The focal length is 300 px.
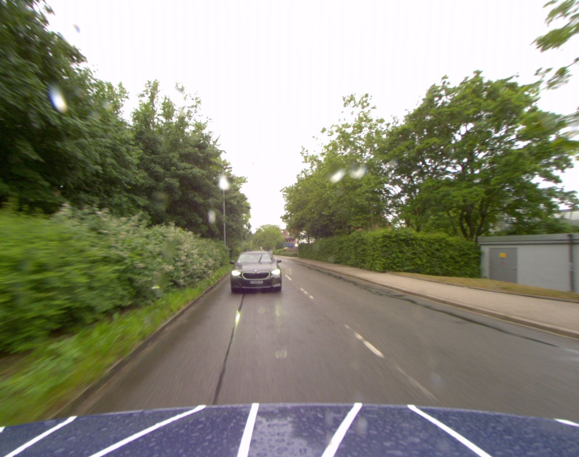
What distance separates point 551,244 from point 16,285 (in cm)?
2030

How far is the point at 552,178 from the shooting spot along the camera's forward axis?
22.3m

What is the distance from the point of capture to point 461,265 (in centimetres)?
1904

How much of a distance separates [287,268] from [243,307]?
1758 centimetres

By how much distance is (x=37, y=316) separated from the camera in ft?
11.4

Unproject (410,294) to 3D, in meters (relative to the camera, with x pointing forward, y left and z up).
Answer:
(11.01, -4.09, -2.32)

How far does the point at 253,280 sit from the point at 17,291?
7312 millimetres

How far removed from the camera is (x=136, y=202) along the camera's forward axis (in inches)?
610

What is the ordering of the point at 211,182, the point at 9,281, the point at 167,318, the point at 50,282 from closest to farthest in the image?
the point at 9,281, the point at 50,282, the point at 167,318, the point at 211,182

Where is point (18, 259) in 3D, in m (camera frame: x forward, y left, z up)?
(3.47, 3.45, -0.39)

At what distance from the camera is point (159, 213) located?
55.8 ft

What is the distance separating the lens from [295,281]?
15.5 meters

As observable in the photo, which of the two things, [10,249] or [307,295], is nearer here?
[10,249]

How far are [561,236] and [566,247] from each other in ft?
13.1

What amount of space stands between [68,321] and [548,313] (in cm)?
1003

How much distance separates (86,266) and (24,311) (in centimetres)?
165

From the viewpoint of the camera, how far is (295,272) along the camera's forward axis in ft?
69.6

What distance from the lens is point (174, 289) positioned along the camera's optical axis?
908cm

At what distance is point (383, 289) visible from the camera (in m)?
12.8

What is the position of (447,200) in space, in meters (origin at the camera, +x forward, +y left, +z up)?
(19.68, -9.25, 1.59)

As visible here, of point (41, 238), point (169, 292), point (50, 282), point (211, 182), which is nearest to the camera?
point (50, 282)

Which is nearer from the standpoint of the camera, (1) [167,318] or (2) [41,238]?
(2) [41,238]
